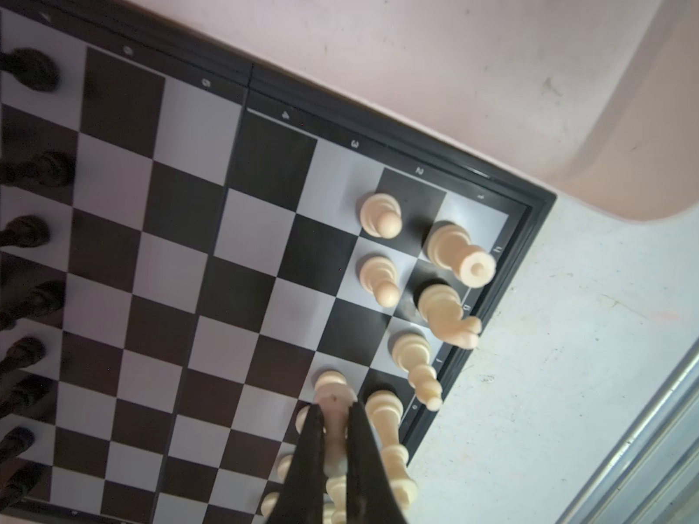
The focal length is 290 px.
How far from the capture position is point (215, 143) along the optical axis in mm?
106

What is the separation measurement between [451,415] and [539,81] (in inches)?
6.57

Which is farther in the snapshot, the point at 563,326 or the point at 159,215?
the point at 563,326

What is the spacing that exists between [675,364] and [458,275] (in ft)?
0.58

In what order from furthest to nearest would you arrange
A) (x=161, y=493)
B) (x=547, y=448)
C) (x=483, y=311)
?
(x=547, y=448)
(x=161, y=493)
(x=483, y=311)

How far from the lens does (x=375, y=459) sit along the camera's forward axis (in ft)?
0.23

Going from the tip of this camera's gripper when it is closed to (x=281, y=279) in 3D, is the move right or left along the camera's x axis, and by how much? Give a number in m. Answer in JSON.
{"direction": "left", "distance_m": 0.022}

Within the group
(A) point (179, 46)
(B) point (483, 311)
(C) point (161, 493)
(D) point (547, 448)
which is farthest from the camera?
(D) point (547, 448)

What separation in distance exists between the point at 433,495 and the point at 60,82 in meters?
0.28

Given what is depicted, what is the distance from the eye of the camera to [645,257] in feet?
0.53

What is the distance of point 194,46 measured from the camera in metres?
0.10

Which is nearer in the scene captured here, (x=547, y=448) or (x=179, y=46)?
(x=179, y=46)

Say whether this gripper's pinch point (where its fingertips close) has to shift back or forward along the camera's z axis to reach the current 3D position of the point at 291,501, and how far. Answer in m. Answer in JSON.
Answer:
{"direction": "back", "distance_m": 0.034}

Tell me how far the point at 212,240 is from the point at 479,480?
0.718 ft

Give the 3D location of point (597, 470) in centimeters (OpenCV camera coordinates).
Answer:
(16.3, 12.8, 20.7)

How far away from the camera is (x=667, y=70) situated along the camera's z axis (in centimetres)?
12.7

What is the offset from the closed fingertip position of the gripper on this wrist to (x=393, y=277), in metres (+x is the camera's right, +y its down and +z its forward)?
(0.026, -0.044, 0.029)

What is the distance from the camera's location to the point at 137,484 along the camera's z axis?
0.503ft

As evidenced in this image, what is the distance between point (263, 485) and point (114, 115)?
18.0 centimetres

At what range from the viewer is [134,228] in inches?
4.43

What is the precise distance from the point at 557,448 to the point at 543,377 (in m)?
0.06

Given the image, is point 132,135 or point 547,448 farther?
point 547,448

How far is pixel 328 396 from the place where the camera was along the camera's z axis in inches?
3.79

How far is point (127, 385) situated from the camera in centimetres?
13.4

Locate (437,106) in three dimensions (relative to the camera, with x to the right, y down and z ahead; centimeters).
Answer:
(3.6, -6.1, 12.6)

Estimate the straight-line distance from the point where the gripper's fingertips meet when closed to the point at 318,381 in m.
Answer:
0.04

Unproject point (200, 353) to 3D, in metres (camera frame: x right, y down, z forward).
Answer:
(-0.070, 0.040, 0.132)
